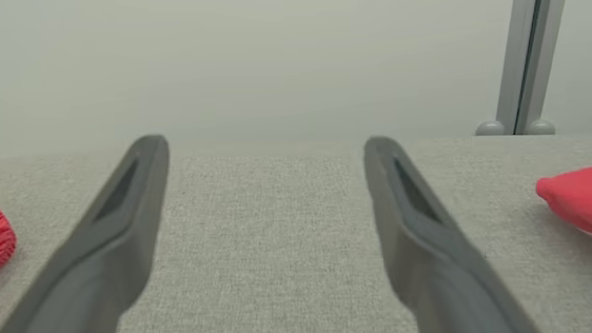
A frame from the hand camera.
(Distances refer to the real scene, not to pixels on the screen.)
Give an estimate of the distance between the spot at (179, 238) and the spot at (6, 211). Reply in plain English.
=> Approximately 15.3 centimetres.
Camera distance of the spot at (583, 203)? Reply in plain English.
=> About 28.9 centimetres.
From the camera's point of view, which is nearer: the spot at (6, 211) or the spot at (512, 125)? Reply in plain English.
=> The spot at (6, 211) is closer.
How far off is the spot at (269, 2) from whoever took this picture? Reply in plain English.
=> Close to 67.3 centimetres.
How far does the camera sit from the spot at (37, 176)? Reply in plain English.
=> 44.1 centimetres from the camera.
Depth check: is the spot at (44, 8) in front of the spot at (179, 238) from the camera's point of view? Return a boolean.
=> false
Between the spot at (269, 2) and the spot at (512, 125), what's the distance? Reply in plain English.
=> The distance is about 39.2 centimetres.
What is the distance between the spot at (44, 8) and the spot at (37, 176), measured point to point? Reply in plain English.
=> Estimated: 35.6 centimetres.
